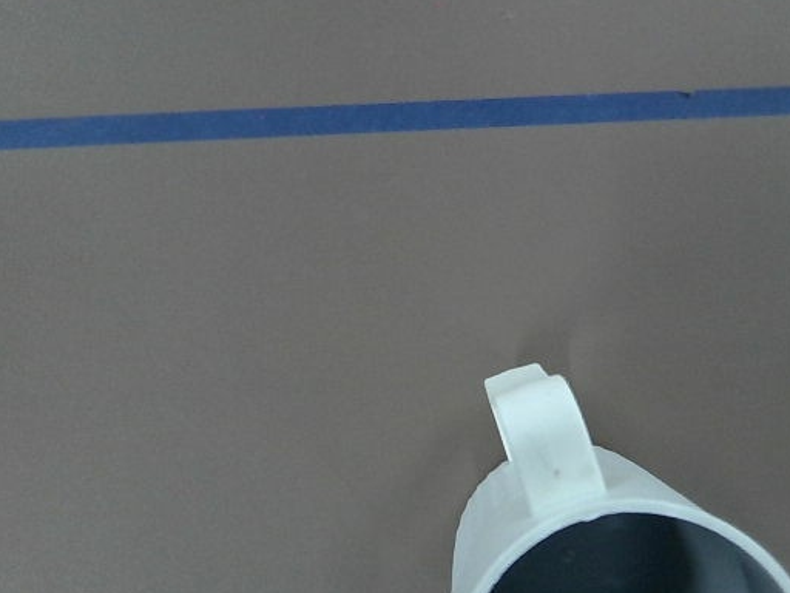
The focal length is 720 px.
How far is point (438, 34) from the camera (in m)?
0.245
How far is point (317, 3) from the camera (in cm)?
24.4
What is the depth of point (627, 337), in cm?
24.7
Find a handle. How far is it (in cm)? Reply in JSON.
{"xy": [534, 406], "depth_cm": 17.1}
